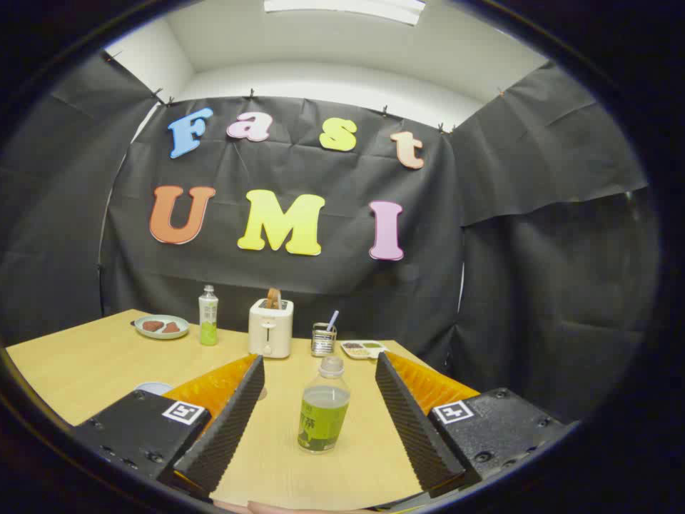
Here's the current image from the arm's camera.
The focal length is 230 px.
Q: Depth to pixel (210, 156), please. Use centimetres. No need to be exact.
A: 87cm
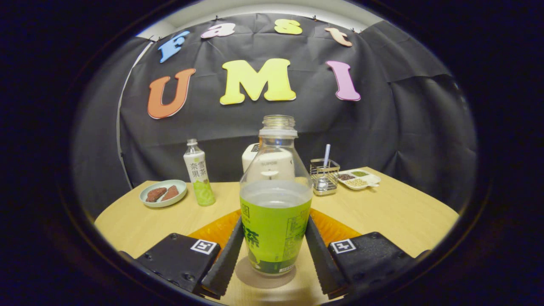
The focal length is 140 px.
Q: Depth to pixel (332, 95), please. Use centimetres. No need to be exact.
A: 57cm
